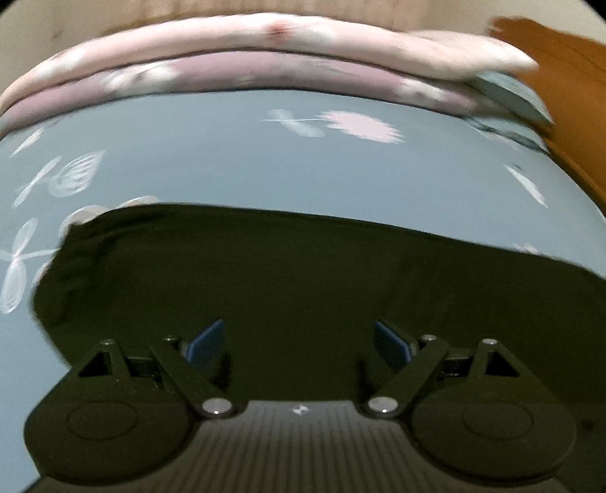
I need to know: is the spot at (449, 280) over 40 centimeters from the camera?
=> no
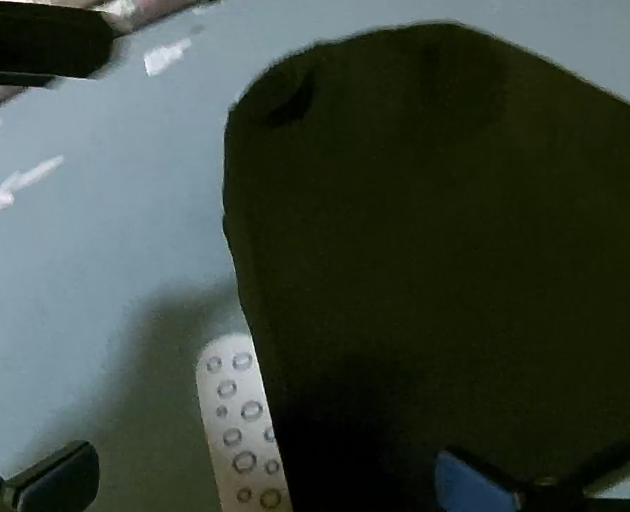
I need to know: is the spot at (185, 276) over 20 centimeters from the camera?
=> yes
